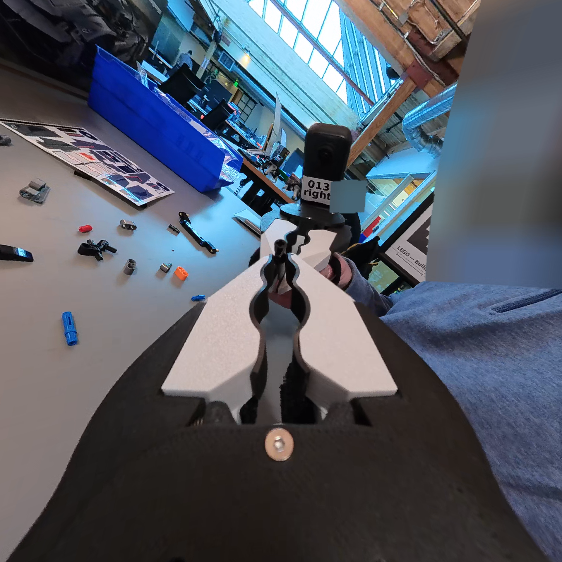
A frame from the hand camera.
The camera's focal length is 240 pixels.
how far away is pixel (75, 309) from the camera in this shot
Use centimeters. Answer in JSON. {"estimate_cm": 16.5}
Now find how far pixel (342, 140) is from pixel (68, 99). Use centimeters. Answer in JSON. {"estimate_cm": 52.7}
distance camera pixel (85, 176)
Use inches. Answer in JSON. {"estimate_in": 11.2}
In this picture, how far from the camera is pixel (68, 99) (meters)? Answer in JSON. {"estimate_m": 0.426}
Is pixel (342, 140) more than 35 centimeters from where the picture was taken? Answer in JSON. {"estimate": false}
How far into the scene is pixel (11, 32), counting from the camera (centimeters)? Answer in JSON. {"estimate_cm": 36.5}
